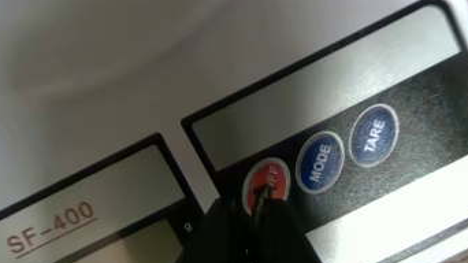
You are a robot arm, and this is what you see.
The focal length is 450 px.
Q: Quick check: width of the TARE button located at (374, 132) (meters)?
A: About 0.011 m
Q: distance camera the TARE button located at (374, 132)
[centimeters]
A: About 10.6 cm
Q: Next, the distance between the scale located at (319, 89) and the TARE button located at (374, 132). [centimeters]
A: About 1.7 cm
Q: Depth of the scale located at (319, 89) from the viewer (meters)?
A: About 0.105 m
